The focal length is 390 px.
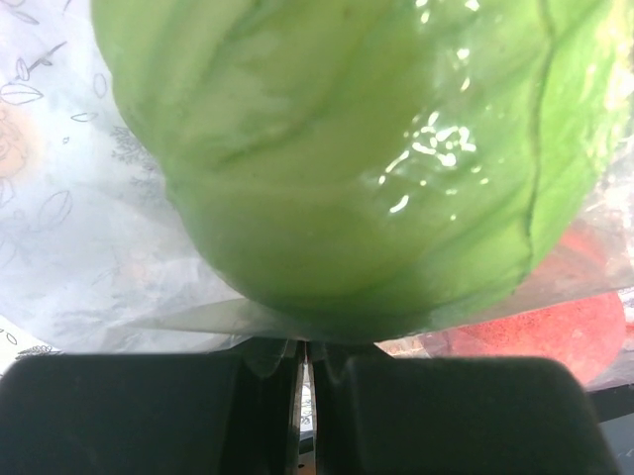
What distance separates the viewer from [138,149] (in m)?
0.133

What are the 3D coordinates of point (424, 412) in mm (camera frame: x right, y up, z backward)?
(9, -13, -30)

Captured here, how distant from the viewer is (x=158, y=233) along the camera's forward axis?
0.153 meters

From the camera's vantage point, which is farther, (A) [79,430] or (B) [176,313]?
(B) [176,313]

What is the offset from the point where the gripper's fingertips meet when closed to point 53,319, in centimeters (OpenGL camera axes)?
(-11.3, -1.7, -2.3)

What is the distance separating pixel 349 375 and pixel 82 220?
0.473 ft

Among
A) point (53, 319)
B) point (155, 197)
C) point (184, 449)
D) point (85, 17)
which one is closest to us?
point (184, 449)

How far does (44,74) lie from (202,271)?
0.087 metres

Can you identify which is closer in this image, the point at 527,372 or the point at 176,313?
the point at 527,372

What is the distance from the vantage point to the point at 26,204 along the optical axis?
0.139 meters

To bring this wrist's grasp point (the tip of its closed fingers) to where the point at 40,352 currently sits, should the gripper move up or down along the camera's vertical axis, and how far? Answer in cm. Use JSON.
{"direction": "down", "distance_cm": 3.6}

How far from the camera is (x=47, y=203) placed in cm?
14.0

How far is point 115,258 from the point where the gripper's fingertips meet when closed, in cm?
7.9

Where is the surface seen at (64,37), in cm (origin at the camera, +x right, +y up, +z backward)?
(-7.0, 5.9, -11.1)

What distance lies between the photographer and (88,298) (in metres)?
0.168

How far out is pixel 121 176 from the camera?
13.7 centimetres

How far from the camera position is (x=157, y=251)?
0.158 metres

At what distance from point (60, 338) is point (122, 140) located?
0.356 ft

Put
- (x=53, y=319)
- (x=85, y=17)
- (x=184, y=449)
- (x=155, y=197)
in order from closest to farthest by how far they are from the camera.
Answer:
1. (x=184, y=449)
2. (x=85, y=17)
3. (x=155, y=197)
4. (x=53, y=319)

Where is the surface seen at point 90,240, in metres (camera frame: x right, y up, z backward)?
(-0.086, 0.000, -0.151)

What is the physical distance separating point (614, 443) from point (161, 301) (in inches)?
16.00

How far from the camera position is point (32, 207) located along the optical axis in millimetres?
140

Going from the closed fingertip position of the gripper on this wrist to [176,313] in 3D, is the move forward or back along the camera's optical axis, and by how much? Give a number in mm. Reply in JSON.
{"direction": "forward", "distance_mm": 28}

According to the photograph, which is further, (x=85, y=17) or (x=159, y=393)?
(x=85, y=17)

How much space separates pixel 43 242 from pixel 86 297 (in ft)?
0.101

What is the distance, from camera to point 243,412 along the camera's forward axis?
0.037m

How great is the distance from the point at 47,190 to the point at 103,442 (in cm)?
13.8
